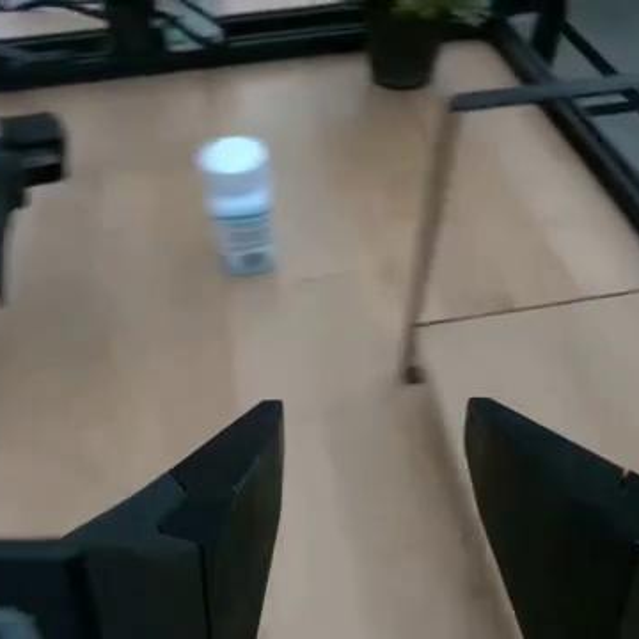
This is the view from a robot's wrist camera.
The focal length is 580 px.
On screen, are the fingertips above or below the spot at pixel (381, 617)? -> Above
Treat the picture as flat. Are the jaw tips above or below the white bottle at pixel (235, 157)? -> Below
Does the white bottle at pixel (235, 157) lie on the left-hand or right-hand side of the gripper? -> Left
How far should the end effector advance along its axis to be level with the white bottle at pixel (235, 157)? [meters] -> Approx. 0.267m
